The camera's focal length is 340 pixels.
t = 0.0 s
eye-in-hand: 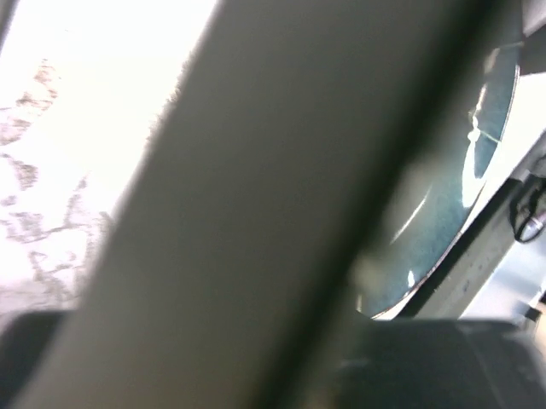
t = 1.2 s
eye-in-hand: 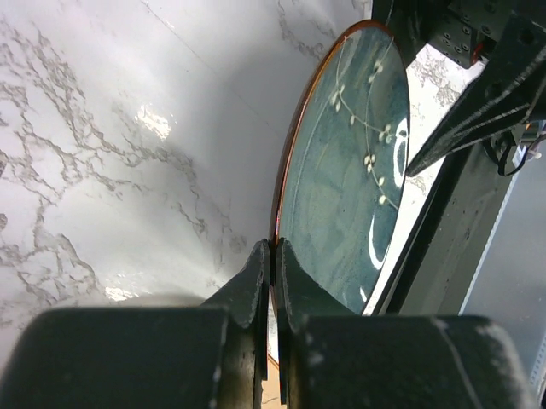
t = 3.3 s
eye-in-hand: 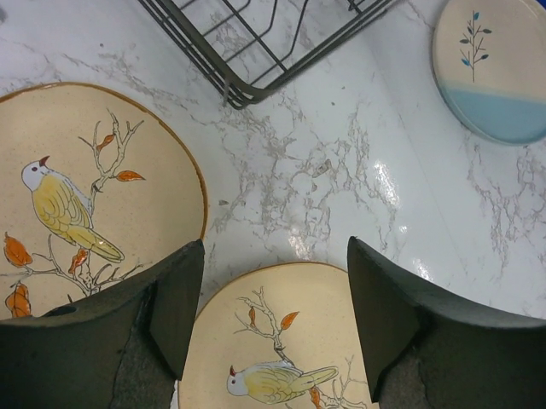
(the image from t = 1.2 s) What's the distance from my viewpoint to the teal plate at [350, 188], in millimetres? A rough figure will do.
230 mm.

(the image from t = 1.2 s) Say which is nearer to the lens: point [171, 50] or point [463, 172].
Point [171, 50].

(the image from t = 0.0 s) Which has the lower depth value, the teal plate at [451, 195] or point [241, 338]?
Point [241, 338].

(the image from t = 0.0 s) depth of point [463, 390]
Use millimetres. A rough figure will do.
30 mm.

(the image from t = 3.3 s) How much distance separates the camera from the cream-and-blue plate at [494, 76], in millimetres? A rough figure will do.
404 mm.

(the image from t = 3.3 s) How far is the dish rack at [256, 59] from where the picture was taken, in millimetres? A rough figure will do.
333 mm.

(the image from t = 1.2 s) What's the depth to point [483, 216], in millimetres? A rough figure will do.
419 mm.

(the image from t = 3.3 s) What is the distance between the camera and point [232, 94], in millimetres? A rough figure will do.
315 mm.

